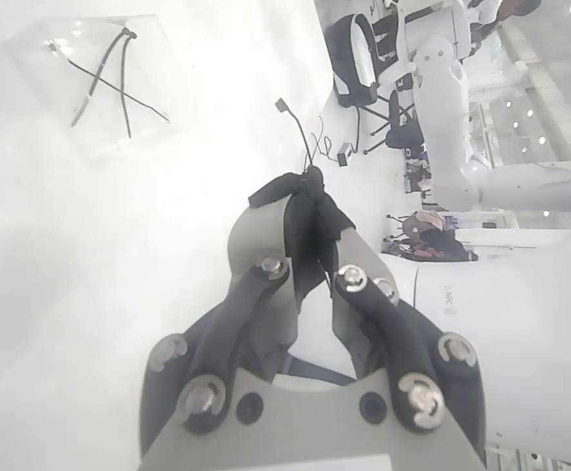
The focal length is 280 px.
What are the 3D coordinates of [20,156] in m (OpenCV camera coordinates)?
(-0.174, -0.055, 0.210)

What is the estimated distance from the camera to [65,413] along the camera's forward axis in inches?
9.59

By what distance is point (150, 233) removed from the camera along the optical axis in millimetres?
291

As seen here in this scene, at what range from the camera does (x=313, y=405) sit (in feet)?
0.209

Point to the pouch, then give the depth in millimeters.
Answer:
[152,58], 283 millimeters

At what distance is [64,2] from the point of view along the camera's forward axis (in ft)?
0.724

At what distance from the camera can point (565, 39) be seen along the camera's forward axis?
3.945 meters

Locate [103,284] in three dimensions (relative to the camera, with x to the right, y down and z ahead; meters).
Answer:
(-0.145, 0.036, 0.260)

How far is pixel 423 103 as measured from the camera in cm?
42.6

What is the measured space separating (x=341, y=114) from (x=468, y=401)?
108.23 inches

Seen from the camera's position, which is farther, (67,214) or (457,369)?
(67,214)

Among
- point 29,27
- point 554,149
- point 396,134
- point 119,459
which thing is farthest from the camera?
point 554,149

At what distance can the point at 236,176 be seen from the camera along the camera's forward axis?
393mm

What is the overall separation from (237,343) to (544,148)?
5.872m

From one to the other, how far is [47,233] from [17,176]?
4.2cm

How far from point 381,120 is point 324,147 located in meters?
1.586

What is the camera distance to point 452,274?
0.354 m

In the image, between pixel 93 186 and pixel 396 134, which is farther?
pixel 396 134

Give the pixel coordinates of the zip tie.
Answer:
(299,132)
